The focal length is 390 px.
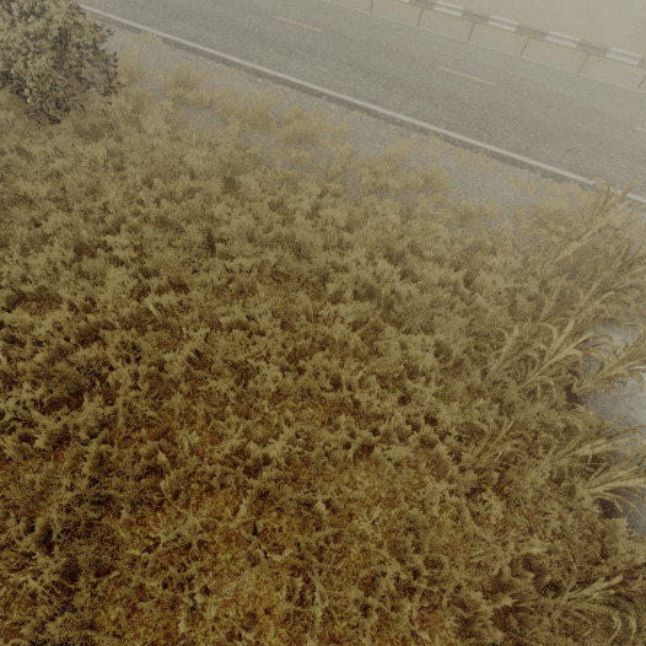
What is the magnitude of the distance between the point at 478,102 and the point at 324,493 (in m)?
11.5

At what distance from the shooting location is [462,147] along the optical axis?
1031cm

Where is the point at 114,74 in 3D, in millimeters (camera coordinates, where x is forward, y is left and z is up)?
(9613, 5039, 5966)

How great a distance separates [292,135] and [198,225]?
352 centimetres

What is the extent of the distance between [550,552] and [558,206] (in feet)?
21.4

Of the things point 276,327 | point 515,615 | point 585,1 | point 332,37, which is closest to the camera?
point 515,615

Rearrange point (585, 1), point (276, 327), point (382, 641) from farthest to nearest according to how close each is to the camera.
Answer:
point (585, 1) > point (276, 327) > point (382, 641)

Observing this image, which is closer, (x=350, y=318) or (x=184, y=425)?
(x=184, y=425)

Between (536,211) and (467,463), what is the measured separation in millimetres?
5919

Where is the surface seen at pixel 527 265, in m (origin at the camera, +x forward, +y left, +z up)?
(7.89, -3.95, 1.08)

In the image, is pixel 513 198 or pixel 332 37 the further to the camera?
pixel 332 37

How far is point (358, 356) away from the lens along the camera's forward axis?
616 centimetres

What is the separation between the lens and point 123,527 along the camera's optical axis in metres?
4.24

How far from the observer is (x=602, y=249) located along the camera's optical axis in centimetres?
696

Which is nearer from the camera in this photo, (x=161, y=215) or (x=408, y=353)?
(x=408, y=353)

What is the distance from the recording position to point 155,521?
14.2 ft

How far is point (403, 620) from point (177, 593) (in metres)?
2.29

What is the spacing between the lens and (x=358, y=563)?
4.35 m

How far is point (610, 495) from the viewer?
4.86 metres

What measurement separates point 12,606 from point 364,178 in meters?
8.54

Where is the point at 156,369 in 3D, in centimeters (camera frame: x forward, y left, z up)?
(538, 234, -65)

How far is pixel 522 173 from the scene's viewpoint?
989 centimetres

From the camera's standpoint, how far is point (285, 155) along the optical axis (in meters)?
9.23
